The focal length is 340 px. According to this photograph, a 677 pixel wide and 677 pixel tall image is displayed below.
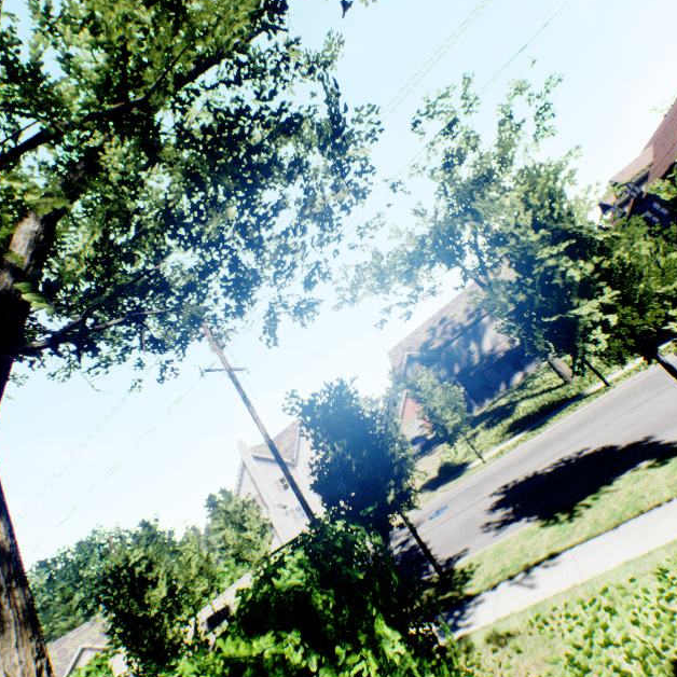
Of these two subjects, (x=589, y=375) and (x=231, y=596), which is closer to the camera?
(x=589, y=375)

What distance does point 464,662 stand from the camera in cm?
616

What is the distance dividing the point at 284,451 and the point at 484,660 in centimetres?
3759

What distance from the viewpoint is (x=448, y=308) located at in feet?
132

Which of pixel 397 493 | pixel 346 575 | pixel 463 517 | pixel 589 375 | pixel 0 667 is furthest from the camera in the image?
pixel 589 375

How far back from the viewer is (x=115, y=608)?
14249mm

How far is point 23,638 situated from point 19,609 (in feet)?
0.60

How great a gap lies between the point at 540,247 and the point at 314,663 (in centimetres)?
847

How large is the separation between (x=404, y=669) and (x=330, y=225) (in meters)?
6.51

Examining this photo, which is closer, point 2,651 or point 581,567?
point 2,651

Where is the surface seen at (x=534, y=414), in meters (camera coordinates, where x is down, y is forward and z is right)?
(4.69, 21.26, 12.02)

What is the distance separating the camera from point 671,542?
548cm

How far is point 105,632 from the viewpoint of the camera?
48752 millimetres

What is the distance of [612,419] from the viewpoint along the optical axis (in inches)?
489

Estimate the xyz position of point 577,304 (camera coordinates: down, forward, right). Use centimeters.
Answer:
(-69, 713, 492)

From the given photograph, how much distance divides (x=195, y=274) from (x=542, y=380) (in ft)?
87.8

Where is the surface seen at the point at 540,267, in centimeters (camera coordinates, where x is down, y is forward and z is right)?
(-150, 738, 431)

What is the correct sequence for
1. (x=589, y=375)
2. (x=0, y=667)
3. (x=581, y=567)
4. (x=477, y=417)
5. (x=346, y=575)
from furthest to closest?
1. (x=477, y=417)
2. (x=589, y=375)
3. (x=581, y=567)
4. (x=346, y=575)
5. (x=0, y=667)

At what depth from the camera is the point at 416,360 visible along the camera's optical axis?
119 ft

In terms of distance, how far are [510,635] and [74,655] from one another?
6265 centimetres

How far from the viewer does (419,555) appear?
41.2 ft

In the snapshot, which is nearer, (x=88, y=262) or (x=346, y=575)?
(x=88, y=262)

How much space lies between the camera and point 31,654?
224cm
